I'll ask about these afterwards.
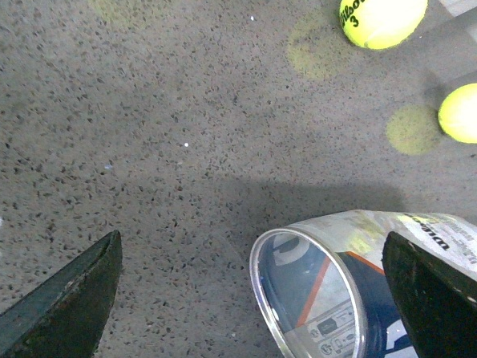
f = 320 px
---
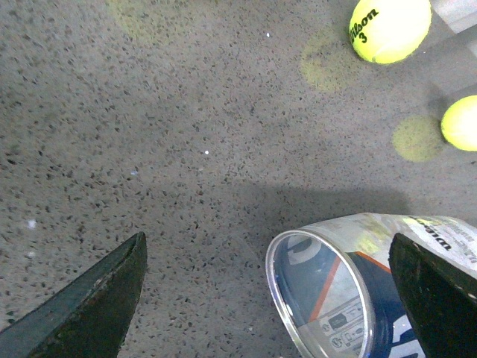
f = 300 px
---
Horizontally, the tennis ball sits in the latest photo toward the right.
